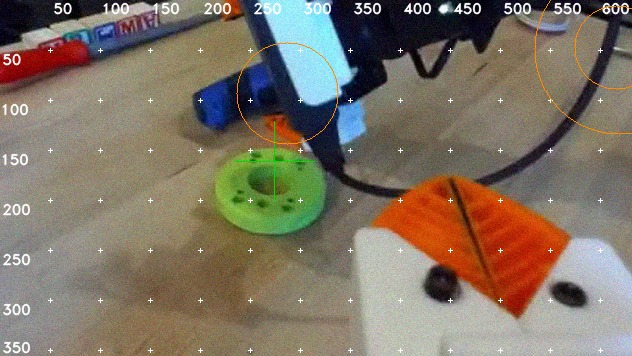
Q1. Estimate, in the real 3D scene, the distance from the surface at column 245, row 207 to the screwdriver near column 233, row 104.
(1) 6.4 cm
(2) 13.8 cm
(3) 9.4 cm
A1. 2

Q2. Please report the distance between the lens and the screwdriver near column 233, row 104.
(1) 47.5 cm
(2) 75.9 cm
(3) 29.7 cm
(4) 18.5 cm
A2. 1

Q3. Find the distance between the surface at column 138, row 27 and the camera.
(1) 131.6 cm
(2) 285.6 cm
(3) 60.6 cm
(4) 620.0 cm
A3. 3

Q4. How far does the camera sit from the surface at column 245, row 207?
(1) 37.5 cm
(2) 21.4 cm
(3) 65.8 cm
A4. 1

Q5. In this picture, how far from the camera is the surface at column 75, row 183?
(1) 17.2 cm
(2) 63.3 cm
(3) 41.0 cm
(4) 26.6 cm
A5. 3

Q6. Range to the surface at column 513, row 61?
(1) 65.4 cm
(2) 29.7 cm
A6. 1

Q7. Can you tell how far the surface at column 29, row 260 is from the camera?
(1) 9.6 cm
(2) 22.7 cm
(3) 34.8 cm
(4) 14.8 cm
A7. 3

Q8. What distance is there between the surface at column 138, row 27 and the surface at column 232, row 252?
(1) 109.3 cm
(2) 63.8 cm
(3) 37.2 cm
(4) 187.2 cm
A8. 3

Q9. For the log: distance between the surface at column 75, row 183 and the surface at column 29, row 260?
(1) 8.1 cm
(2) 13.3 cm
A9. 1

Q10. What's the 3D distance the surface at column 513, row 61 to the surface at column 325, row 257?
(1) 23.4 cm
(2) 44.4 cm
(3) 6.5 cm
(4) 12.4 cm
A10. 2

